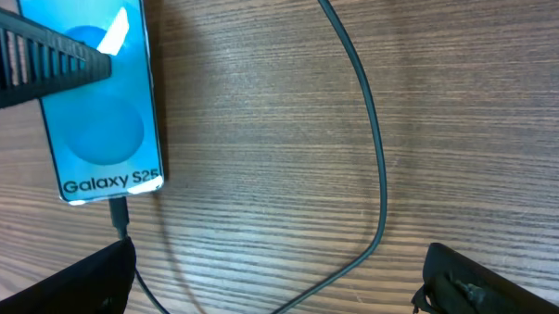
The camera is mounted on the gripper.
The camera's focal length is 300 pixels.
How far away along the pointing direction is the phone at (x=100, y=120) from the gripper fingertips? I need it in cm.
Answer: 11.9cm.
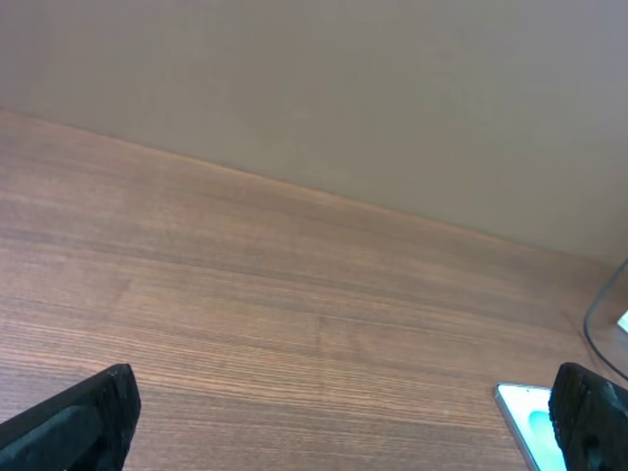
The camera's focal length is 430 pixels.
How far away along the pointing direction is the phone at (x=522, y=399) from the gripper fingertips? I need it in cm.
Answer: 20.1cm.
